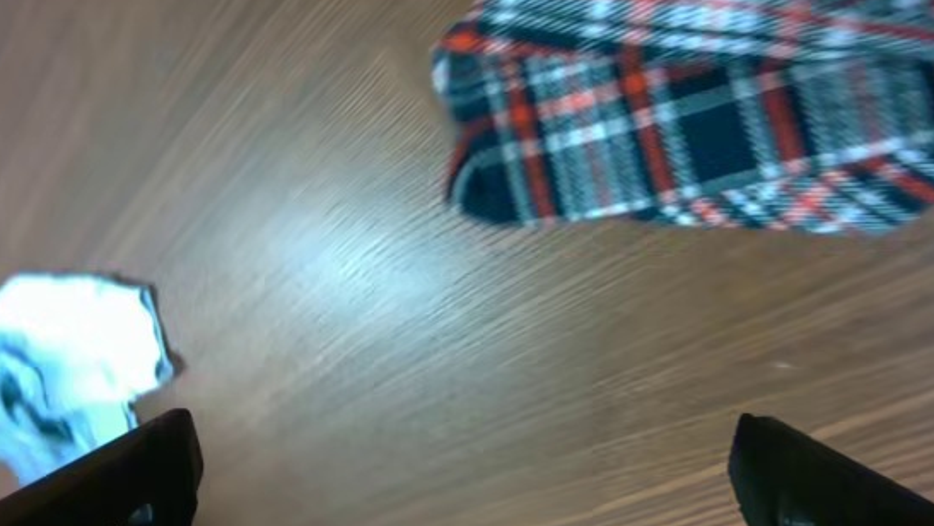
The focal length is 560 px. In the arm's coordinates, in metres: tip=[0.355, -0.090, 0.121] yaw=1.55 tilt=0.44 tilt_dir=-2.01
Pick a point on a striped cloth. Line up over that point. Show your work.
Striped cloth: pixel (700, 77)
Where the gripper would land: (615, 247)
Gap right in the image ≈ 0.026 m
Gap up in the image ≈ 0.062 m
Image right, in the arm's axes = (cos(yaw), sin(yaw)) = (cos(1.55), sin(1.55)) = (0.021, 1.000)
Image up, in the arm's axes = (-sin(yaw), cos(yaw)) = (-1.000, 0.021)
Move = gap right · image right + gap up · image up = 0.026 · (0.021, 1.000) + 0.062 · (-1.000, 0.021) = (-0.061, 0.027) m
Target = tip + move = (0.355, -0.090) + (-0.061, 0.027) = (0.294, -0.063) m
Distance to move = √((-0.061)² + 0.027²) = 0.067 m
Lined up before moving (within 0.02 m)? 0.067 ≥ 0.02, so no
